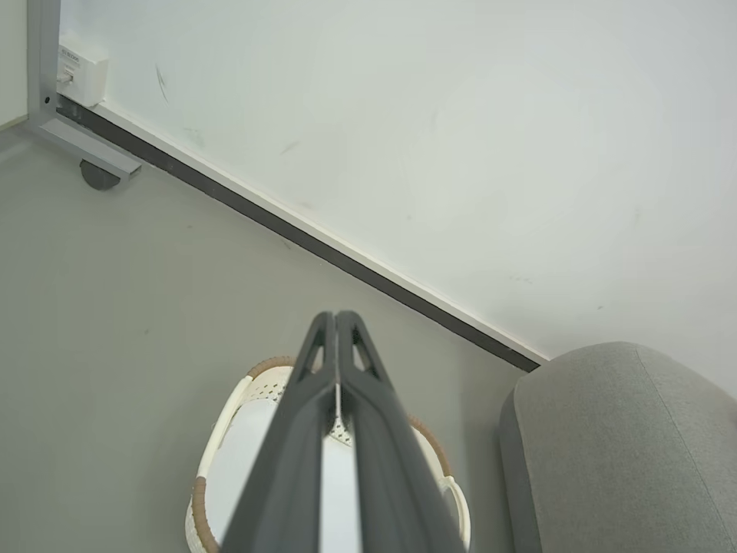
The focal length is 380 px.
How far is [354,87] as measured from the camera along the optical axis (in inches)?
25.90

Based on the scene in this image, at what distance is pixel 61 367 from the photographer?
42.5 centimetres

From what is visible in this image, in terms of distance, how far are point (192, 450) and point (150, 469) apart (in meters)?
0.053

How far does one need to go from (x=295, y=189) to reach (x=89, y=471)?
0.595m

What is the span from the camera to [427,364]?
2.750ft

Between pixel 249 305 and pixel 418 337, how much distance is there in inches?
16.00

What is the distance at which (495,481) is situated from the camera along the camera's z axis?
28.22 inches

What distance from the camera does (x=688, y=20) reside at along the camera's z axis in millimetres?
571

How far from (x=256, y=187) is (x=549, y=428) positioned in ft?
2.335

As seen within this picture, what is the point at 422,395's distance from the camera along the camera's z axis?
2.507ft

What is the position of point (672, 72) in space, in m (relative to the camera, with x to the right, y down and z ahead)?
(0.466, -0.313, 0.612)

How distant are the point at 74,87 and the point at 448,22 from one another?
66.8cm

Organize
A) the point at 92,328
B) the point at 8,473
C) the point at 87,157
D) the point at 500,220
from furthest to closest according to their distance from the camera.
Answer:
the point at 500,220 > the point at 87,157 > the point at 92,328 > the point at 8,473

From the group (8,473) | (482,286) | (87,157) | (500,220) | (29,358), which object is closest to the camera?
(8,473)

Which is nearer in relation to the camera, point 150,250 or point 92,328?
point 92,328

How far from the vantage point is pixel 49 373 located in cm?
41.3

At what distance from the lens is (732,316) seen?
866 mm

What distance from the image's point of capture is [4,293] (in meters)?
0.440

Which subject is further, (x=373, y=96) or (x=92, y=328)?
(x=373, y=96)

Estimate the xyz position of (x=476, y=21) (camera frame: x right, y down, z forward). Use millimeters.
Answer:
(163, -386, 593)

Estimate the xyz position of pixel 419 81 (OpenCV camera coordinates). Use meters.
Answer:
(0.084, -0.325, 0.646)

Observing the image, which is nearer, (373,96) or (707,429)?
(707,429)

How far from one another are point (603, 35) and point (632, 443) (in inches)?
23.27
